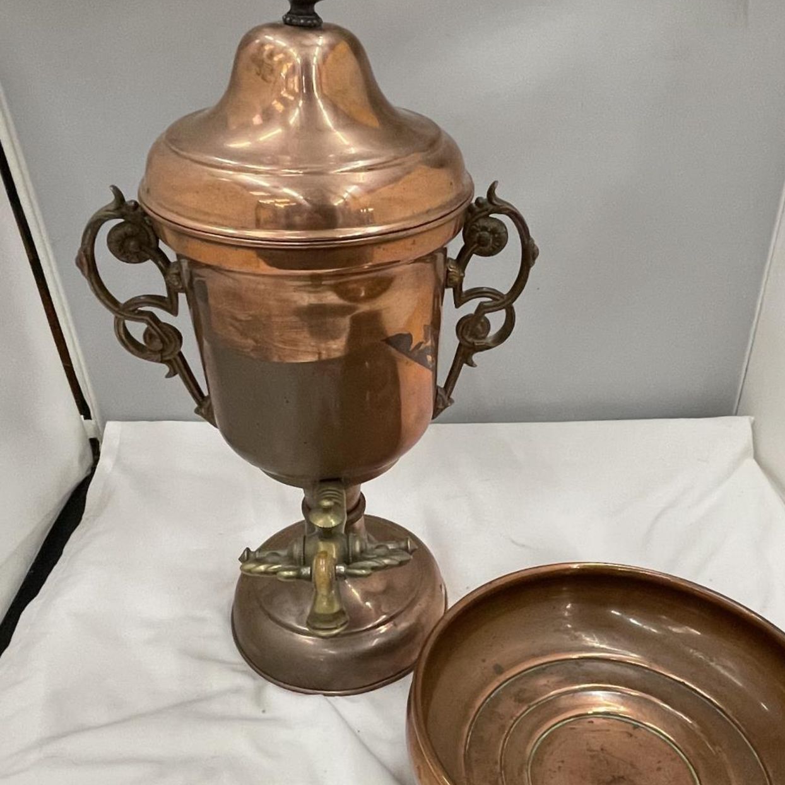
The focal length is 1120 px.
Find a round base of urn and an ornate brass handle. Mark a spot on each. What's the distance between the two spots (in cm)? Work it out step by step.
Round base of urn: pixel (367, 626), depth ≈ 73.3 cm
Ornate brass handle: pixel (491, 300), depth ≈ 73.1 cm
Gap in the image plane ≈ 22.8 cm
Depth gap = 73.3 - 73.1 = 0.2 cm
Straight-line distance = √(gap in the image plane² + depth gap²) = √(22.8² + 0.2²) = 22.8 cm
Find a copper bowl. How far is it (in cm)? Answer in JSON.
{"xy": [636, 756], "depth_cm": 67.5}
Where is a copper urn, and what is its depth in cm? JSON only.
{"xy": [314, 321], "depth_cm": 60.2}
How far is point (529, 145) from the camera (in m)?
0.87
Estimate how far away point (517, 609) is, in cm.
73.9
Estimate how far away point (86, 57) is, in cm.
80.6
